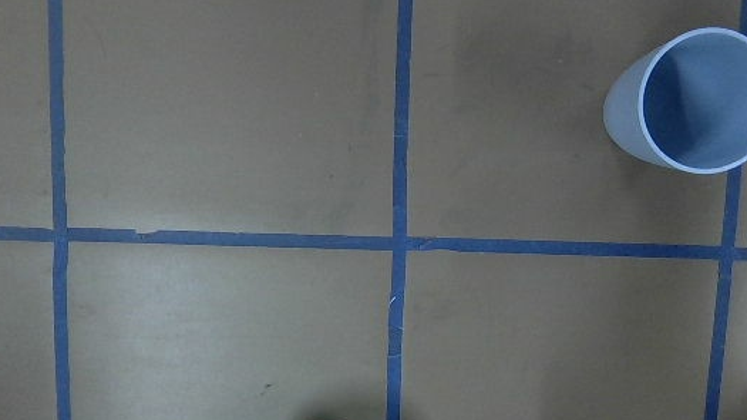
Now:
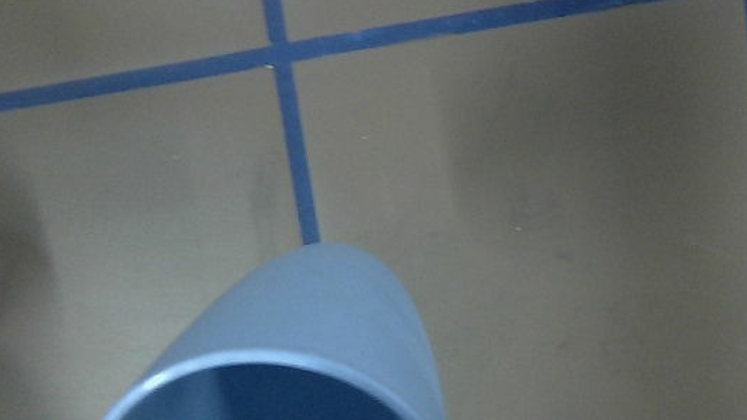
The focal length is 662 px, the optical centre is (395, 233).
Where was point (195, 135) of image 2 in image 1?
out of view
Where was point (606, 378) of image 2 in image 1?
[604, 186]
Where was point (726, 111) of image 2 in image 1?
[722, 1]
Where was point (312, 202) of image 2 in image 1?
[410, 14]
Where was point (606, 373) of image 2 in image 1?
[605, 183]
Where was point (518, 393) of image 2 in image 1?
[538, 189]
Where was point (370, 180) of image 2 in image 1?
[459, 4]
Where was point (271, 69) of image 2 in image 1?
out of view
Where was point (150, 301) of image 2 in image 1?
[266, 70]
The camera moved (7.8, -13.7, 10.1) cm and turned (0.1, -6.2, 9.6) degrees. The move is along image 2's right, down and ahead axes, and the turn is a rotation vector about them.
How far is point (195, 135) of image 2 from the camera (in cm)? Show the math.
Same point in image 1: out of view, so can't triangulate
Depth by eye ≈ 35.1 cm
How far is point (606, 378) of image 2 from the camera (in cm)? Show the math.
Same point in image 1: (604, 186)
Lens distortion: small
With the camera's turn undone = (604, 186) rotated by (-0.1, 6.2, -9.6) degrees = (674, 144)
Shift in y = 144 − 378 = -234 px
Pixels from centre = 144 − 233 = -89 px
Depth = (focal length × move down − pixels from centre × move ahead) / shift = (662 × (-13.7) − (-89) × 10.1) / (-234) = (-9069.4 − (-898.9)) / (-234) = -8170.5 / (-234) = 34.9 cm
